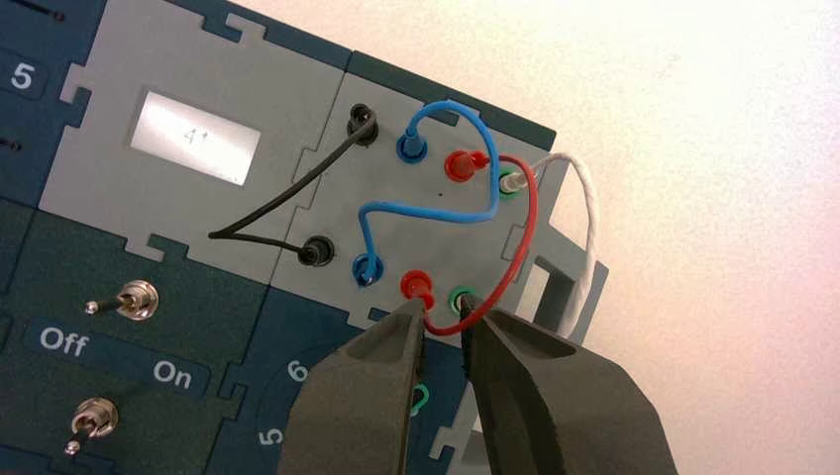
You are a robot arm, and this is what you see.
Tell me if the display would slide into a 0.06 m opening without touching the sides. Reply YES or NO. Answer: YES
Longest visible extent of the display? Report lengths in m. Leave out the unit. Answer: 0.052
